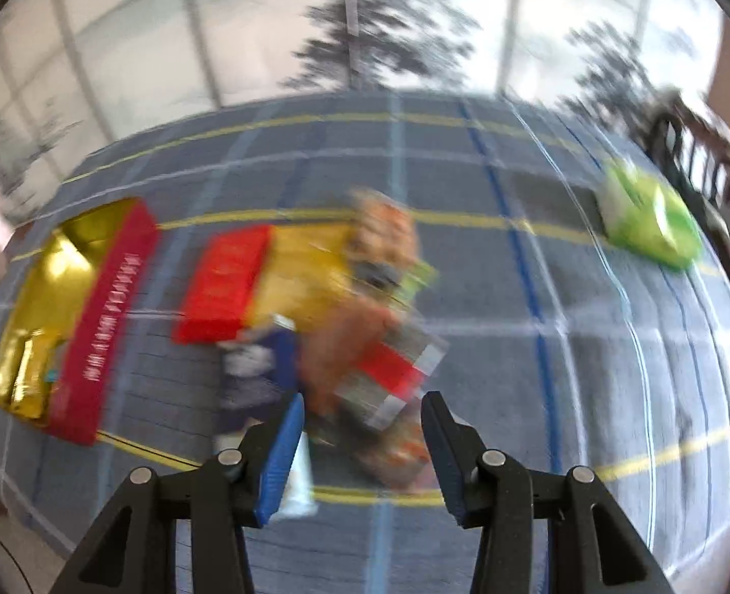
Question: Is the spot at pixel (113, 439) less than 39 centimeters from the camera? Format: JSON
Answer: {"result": true}

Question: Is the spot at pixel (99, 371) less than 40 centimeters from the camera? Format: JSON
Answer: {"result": true}

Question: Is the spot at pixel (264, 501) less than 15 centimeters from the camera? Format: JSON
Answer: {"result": true}

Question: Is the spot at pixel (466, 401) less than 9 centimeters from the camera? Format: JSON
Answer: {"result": false}

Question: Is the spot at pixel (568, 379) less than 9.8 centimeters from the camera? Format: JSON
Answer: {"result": false}

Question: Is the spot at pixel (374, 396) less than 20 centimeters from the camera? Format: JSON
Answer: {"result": true}

